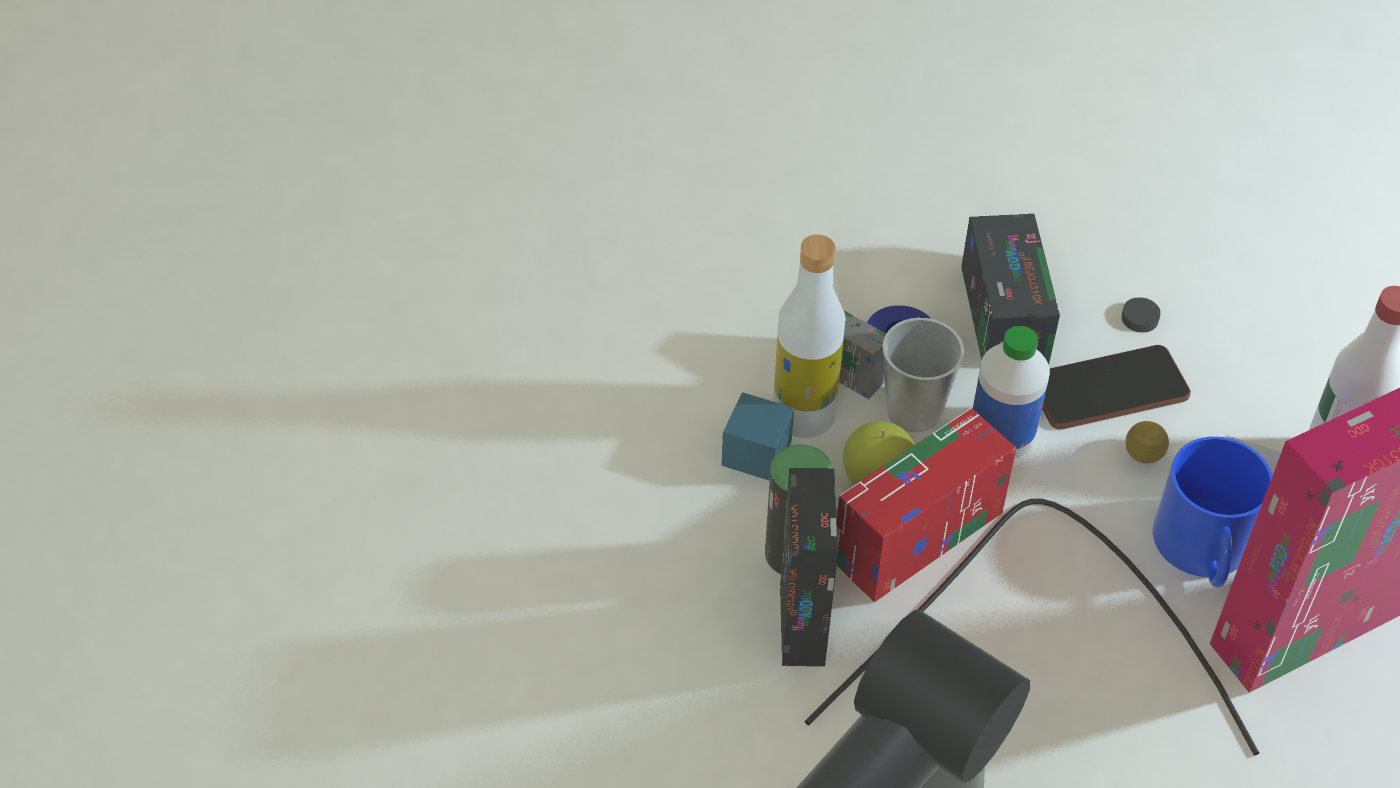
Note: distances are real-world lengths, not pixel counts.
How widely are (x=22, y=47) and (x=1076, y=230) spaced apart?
1154mm

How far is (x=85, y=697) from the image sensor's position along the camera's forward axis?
181.4 cm

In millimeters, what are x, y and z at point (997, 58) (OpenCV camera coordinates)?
(327, -368, 2337)

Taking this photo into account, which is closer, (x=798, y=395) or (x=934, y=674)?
(x=934, y=674)

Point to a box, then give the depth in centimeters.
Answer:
(808, 566), 172.4 centimeters

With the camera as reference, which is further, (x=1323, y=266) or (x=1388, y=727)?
(x=1323, y=266)

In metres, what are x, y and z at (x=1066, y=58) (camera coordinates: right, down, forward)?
(0.403, -0.369, 2.339)

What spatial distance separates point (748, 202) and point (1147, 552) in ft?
1.84

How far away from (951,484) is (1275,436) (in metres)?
0.37

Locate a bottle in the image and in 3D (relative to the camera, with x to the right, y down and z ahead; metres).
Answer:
[810, 342], at (0.098, -0.046, 1.894)

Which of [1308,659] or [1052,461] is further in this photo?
[1052,461]

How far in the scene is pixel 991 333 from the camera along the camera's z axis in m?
2.02

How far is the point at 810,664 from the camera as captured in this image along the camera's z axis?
184.1 centimetres

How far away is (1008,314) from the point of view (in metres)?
2.00

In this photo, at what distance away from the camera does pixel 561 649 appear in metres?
1.85

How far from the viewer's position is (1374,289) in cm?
213.0

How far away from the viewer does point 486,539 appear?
192.3 centimetres

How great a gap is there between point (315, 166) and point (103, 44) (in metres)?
0.31

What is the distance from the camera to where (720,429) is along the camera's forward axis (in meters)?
2.01
